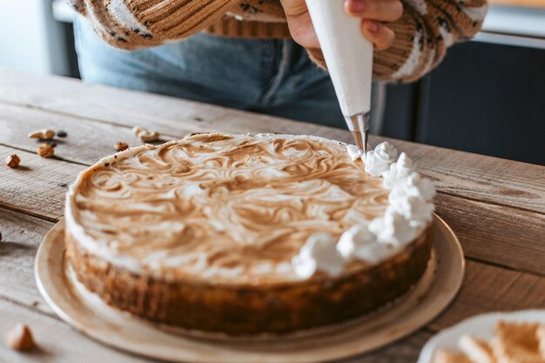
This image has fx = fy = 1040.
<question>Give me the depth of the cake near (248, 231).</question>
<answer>67.3cm</answer>
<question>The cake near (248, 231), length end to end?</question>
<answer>23.5cm</answer>
